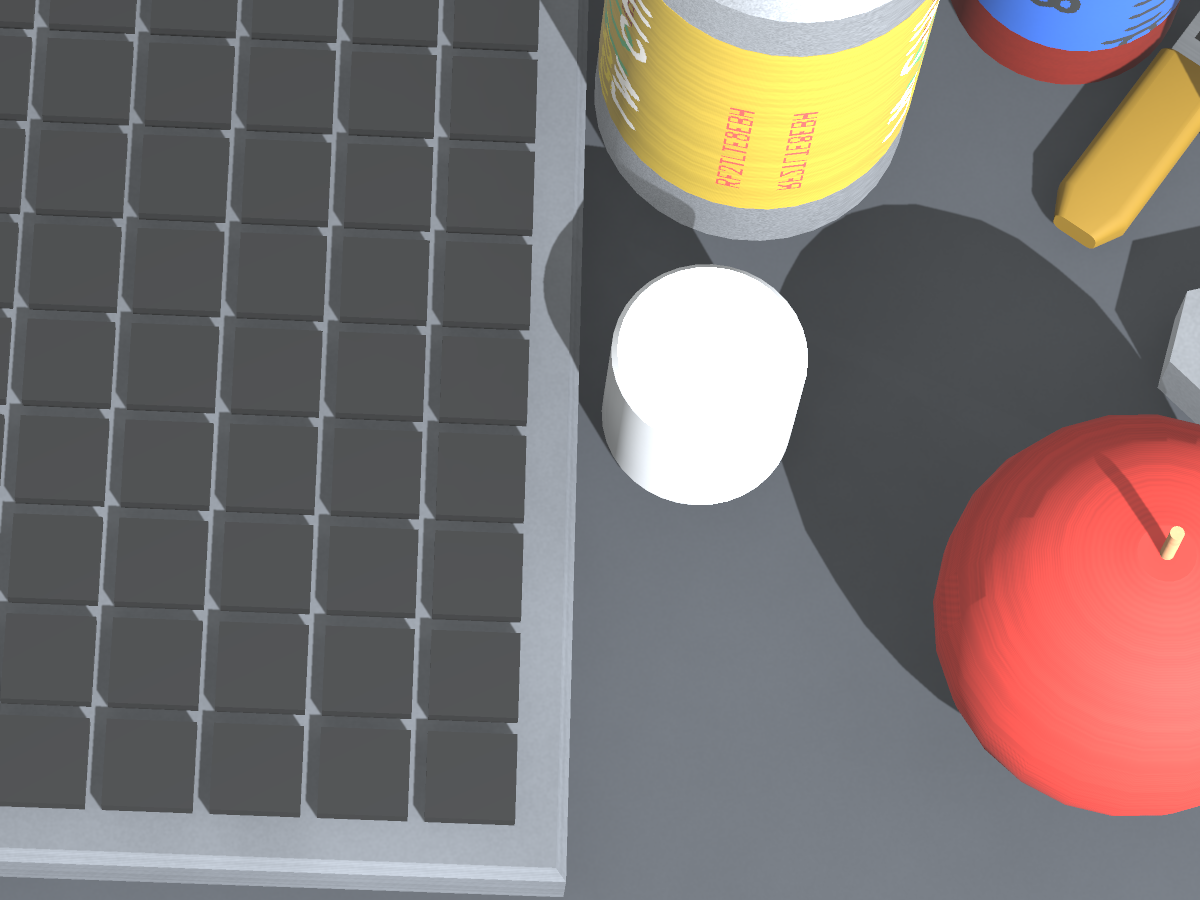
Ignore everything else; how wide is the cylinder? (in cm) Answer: Probably around 3.5 centimeters.
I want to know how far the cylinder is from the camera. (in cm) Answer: Somewhere near 83.2 centimeters.
